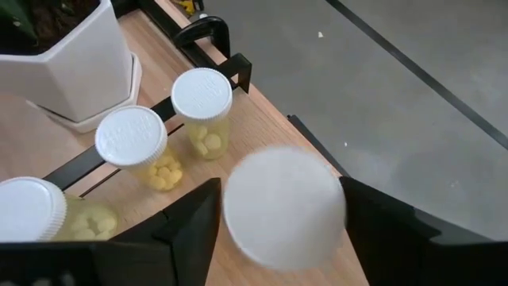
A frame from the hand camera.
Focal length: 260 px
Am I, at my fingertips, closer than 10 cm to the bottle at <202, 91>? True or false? True
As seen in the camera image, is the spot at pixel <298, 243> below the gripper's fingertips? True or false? True
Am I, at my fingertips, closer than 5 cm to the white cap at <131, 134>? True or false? False
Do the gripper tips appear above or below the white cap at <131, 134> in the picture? Below
